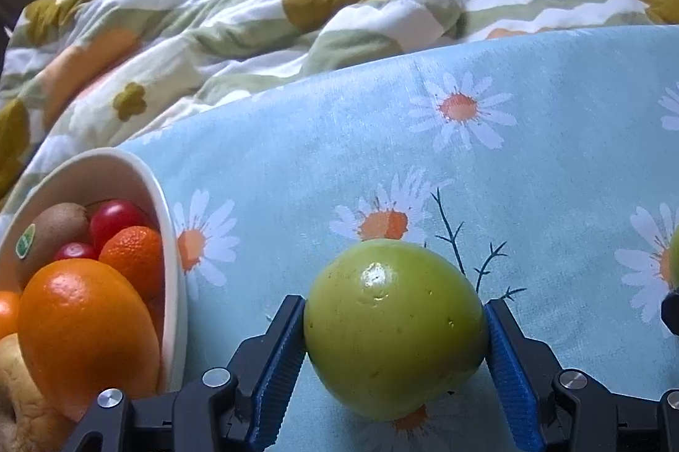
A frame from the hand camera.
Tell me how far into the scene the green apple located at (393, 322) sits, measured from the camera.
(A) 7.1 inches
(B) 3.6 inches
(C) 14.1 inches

B

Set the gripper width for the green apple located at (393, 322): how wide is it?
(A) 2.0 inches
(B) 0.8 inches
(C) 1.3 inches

A

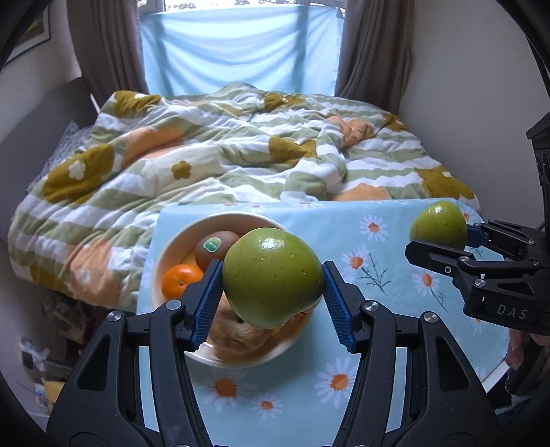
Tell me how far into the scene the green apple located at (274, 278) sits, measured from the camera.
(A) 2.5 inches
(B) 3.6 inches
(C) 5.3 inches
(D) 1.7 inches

B

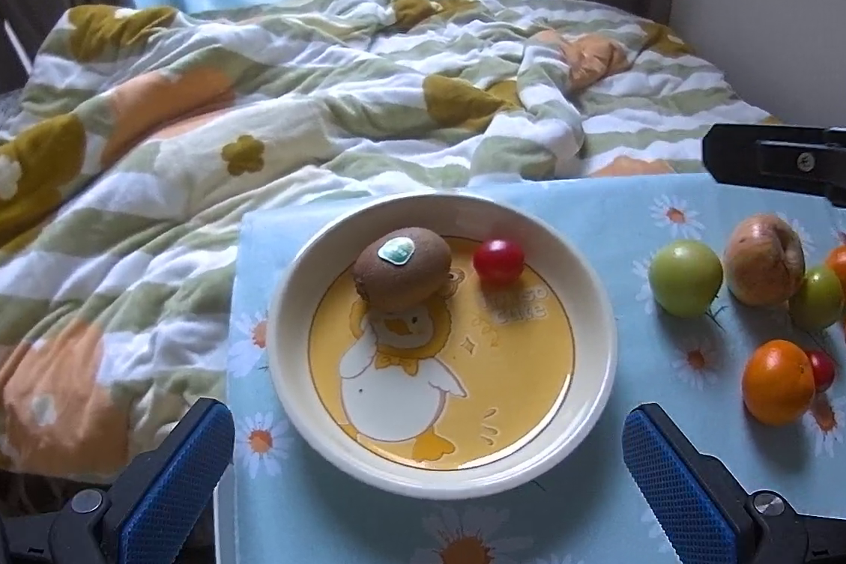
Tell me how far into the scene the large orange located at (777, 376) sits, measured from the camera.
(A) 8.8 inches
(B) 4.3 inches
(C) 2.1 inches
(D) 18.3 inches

A

